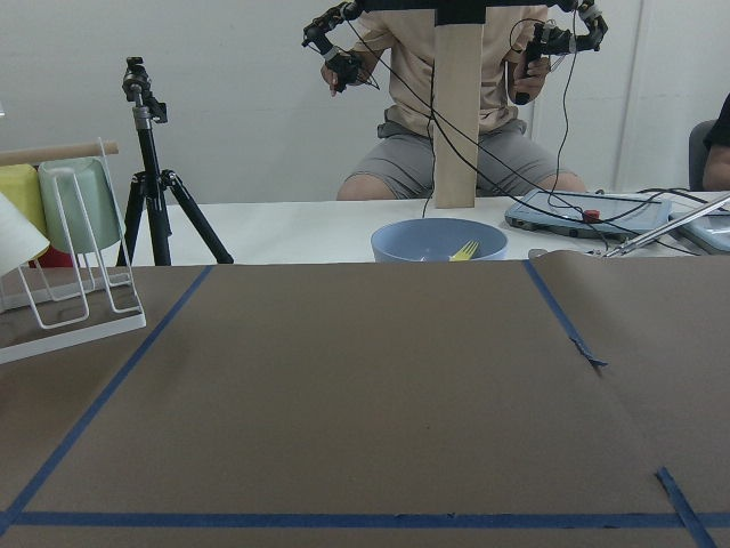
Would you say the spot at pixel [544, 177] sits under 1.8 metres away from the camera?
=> yep
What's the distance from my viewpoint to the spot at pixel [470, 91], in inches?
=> 45.4
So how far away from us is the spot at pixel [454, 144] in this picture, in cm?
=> 119.1
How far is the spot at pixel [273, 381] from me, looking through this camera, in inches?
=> 17.3
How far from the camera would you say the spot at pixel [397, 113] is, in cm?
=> 163.6
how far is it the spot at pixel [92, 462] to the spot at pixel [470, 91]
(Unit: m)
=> 1.038
